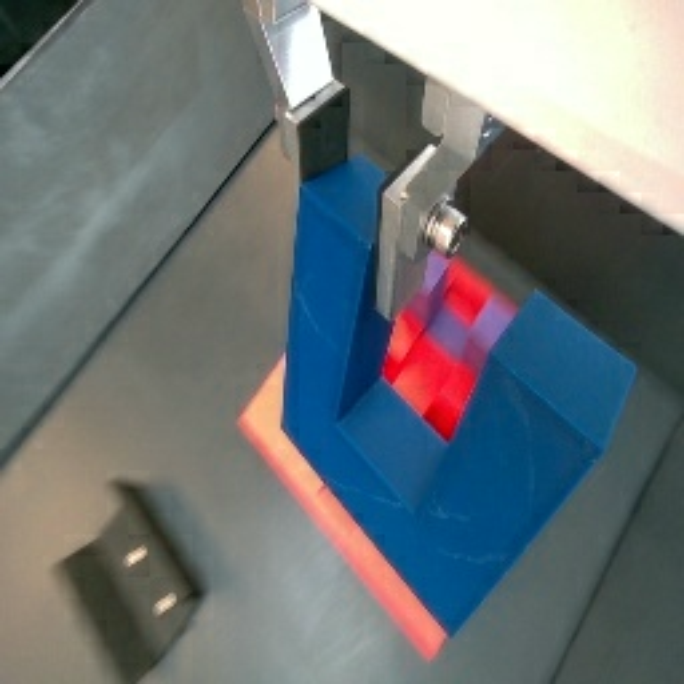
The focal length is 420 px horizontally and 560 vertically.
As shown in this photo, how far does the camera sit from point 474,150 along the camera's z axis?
10.1cm

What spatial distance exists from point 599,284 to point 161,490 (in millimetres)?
480

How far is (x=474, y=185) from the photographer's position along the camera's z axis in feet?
1.498

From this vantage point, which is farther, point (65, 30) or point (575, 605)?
point (65, 30)

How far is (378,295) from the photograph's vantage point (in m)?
0.130

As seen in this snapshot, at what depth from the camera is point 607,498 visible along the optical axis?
39.0cm

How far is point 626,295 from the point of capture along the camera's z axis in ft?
1.284

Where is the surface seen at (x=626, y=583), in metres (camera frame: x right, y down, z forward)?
(0.250, 0.156, 0.354)

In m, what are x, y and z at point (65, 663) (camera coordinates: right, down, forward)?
(-0.271, 0.244, 0.417)

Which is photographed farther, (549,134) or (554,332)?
(554,332)

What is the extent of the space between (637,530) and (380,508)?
0.340 meters

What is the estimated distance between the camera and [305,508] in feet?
1.396

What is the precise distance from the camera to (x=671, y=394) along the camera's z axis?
1.332 ft

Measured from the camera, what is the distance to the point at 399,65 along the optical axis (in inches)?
17.59

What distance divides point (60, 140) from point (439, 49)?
21.18 inches

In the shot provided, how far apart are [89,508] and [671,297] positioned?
599mm

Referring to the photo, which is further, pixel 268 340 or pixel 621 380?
pixel 268 340

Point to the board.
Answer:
(428,362)
